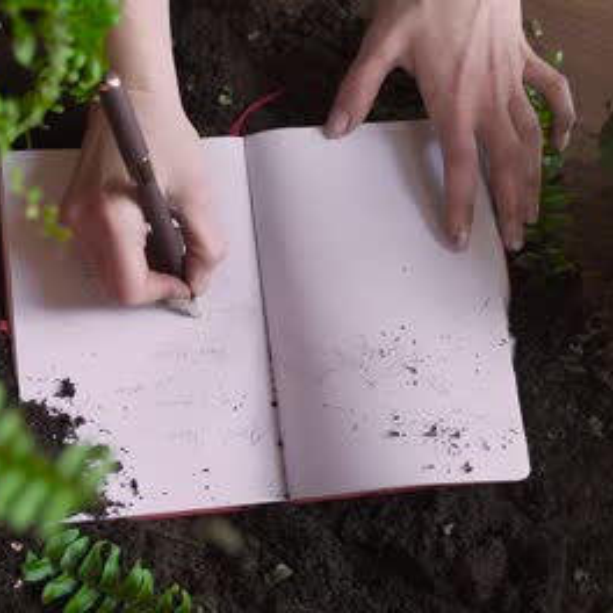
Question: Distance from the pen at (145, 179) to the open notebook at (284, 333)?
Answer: 128 mm.

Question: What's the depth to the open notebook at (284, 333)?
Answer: 934 mm.

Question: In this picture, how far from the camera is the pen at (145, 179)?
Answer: 868 mm.

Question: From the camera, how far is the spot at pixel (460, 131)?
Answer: 963 mm.

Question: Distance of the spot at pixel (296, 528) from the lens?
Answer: 929 mm.

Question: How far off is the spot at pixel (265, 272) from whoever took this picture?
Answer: 943 mm.

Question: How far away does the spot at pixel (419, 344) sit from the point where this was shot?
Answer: 942 mm.

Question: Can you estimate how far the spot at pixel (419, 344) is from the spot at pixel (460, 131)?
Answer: 127 mm.

